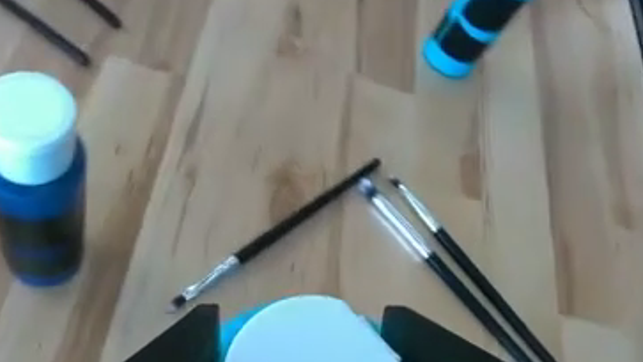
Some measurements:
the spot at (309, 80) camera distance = 0.343 meters.
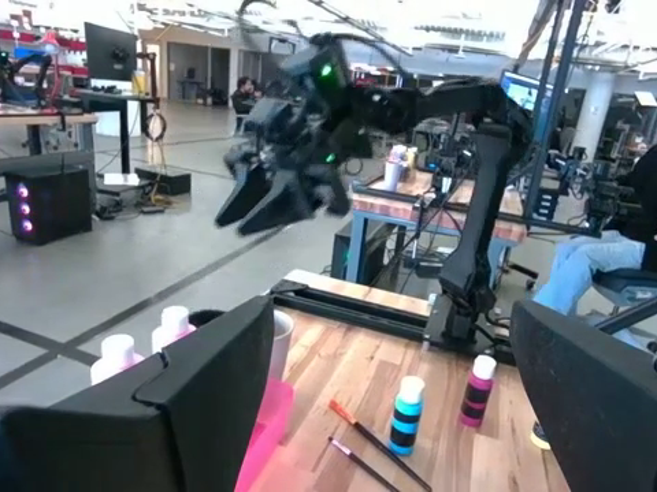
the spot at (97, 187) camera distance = 4.214 meters.
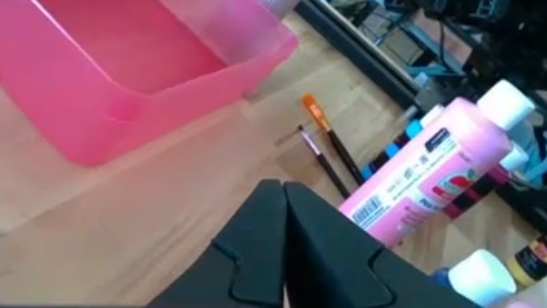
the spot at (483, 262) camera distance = 0.281 meters.
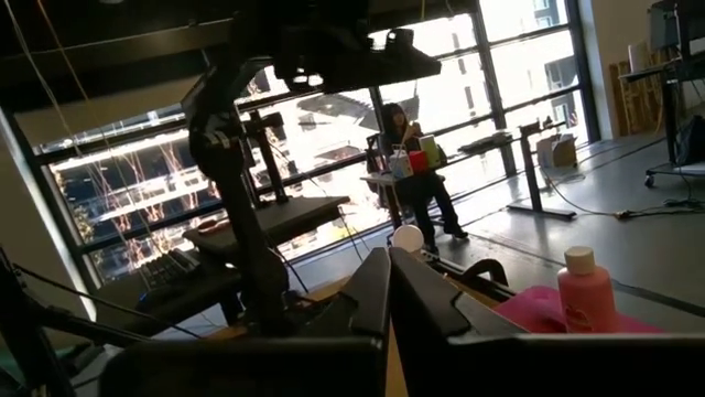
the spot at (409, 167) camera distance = 2.502 meters.
